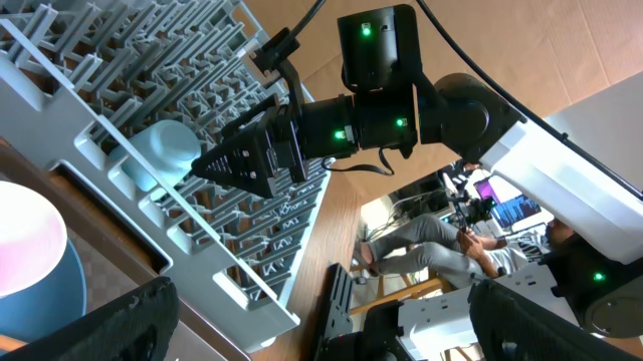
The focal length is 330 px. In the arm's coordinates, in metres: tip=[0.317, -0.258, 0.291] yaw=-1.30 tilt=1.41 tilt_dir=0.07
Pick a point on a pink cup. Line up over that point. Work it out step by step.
Pink cup: at (32, 225)
Spot straight below the gripper: below the picture
Error right in the picture ≈ -0.060 m
Error up in the picture ≈ 0.101 m
Picture right, in the arm's axes = (cos(yaw), sin(yaw)) = (cos(-1.30), sin(-1.30)) = (0.267, -0.964)
Picture up, in the arm's axes = (-sin(yaw), cos(yaw)) = (0.964, 0.267)
Move = error right * picture right + error up * picture up = -0.060 * (0.267, -0.964) + 0.101 * (0.964, 0.267) = (0.081, 0.085) m
New position = tip + move = (0.317, -0.258) + (0.081, 0.085) = (0.398, -0.173) m
Length of the move = sqrt(0.081^2 + 0.085^2) = 0.117 m
Lined up before the move (within 0.02 m)? 0.117 >= 0.02, so no
